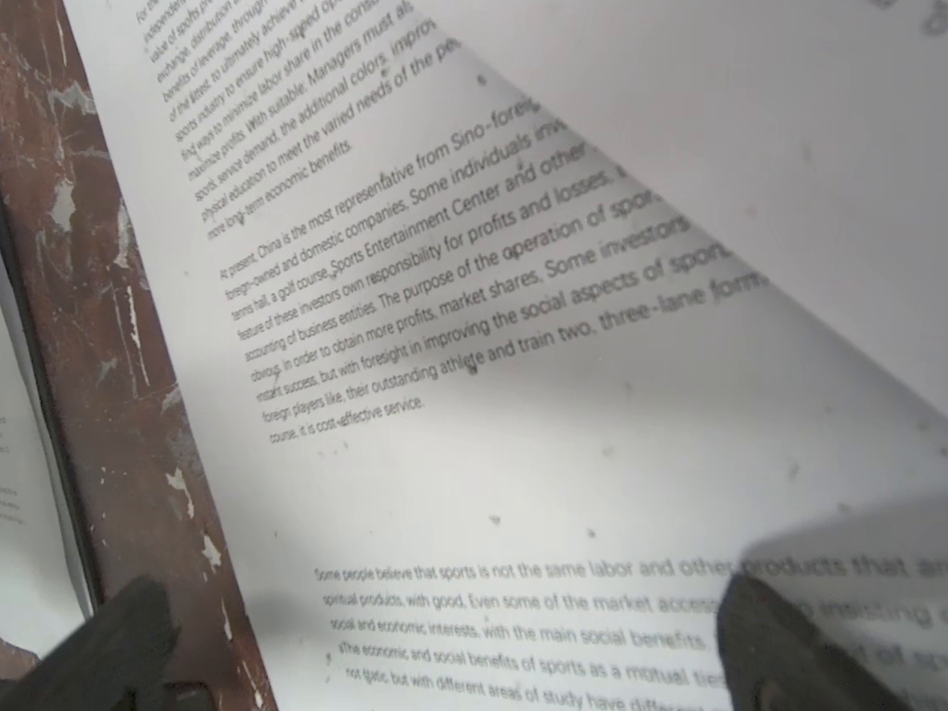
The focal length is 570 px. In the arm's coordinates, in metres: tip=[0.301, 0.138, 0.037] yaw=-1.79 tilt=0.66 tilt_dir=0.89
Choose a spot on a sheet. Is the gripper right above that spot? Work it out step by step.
Sheet: at (524, 415)
Going straight down, the gripper lands at: (512, 517)
Gap right in the picture ≈ 0.002 m
Gap up in the picture ≈ 0.021 m
Picture right, in the arm's axes = (cos(yaw), sin(yaw)) = (cos(-1.79), sin(-1.79)) = (-0.217, -0.976)
Picture up, in the arm's axes = (-sin(yaw), cos(yaw)) = (0.976, -0.217)
Move = gap right × picture right + gap up × picture up = 0.002 × (-0.217, -0.976) + 0.021 × (0.976, -0.217) = (0.020, -0.007) m
Target = tip + move = (0.301, 0.138) + (0.020, -0.007) = (0.321, 0.131) m
Distance to move = √(0.020² + (-0.007)²) = 0.021 m
Lined up (within 0.02 m)? 0.021 ≥ 0.02, so no
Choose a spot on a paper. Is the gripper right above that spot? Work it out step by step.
Paper: at (891, 4)
Going straight down, the gripper lands at: (512, 517)
Gap right in the picture ≈ 0.053 m
Gap up in the picture ≈ 0.085 m
Picture right, in the arm's axes = (cos(yaw), sin(yaw)) = (cos(-1.79), sin(-1.79)) = (-0.217, -0.976)
Picture up, in the arm's axes = (-sin(yaw), cos(yaw)) = (0.976, -0.217)
Move = gap right × picture right + gap up × picture up = 0.053 × (-0.217, -0.976) + 0.085 × (0.976, -0.217) = (0.071, -0.070) m
Target = tip + move = (0.301, 0.138) + (0.071, -0.070) = (0.372, 0.068) m
Distance to move = √(0.071² + (-0.070)²) = 0.100 m
Lined up (within 0.02 m)? 0.100 ≥ 0.02, so no
